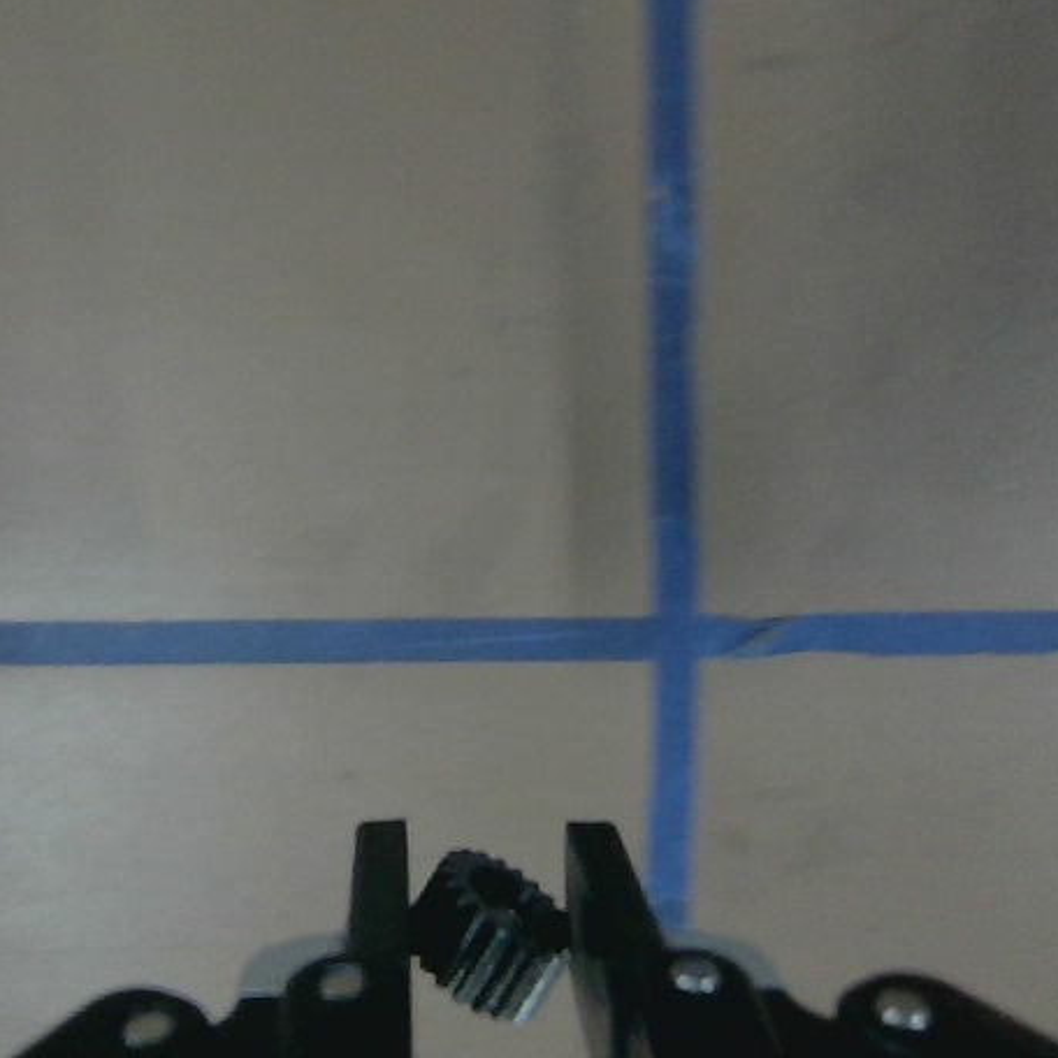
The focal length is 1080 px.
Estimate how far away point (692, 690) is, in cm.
23.1
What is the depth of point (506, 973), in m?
0.140
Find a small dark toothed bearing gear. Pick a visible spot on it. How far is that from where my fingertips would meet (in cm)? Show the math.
Where the fingertips would meet: at (485, 889), depth ≈ 16.0 cm
Small dark toothed bearing gear: at (490, 936), depth ≈ 14.1 cm
Ahead = object depth - fingertip depth = 14.1 - 16.0 = -1.9 cm
Right of the fingertips ≈ -0.1 cm
Down from the fingertips ≈ -0.1 cm
Distance = √(ahead² + right² + down²) = √((-1.9)² + (-0.1)² + (-0.1)²) = 1.9 cm
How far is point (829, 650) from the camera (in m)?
0.230
